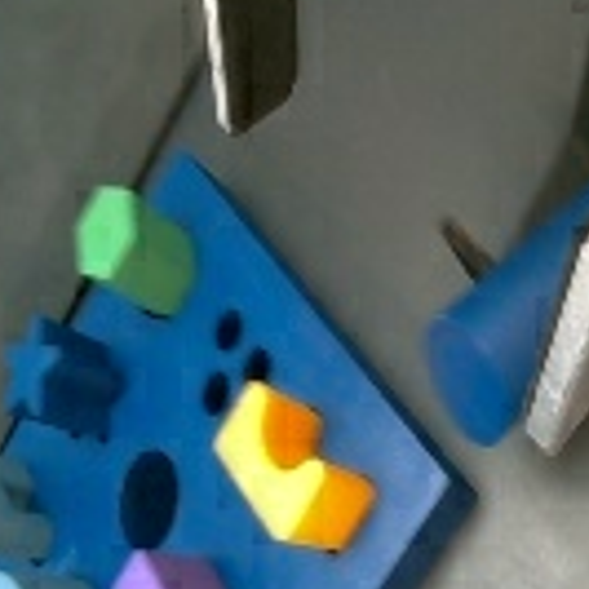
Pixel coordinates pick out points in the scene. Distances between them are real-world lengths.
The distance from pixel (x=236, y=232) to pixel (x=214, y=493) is 4.3 inches.
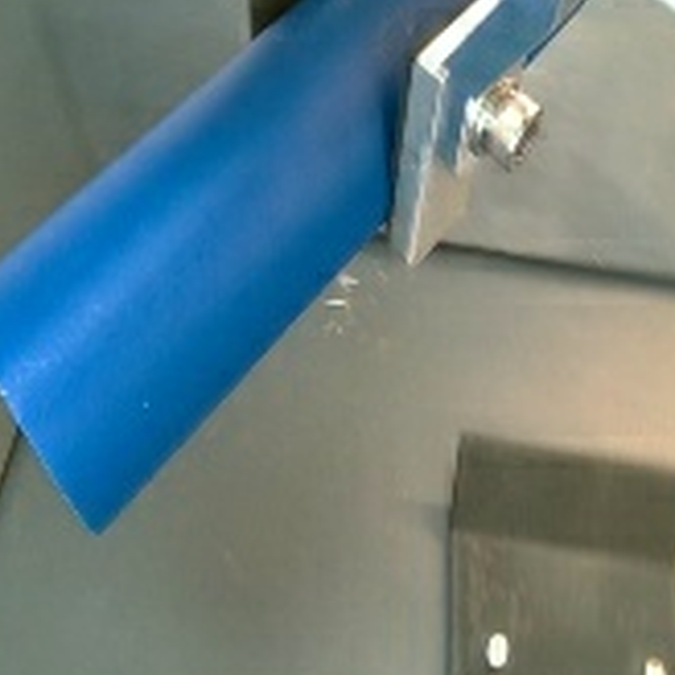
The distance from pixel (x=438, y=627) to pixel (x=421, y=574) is 0.8 inches.
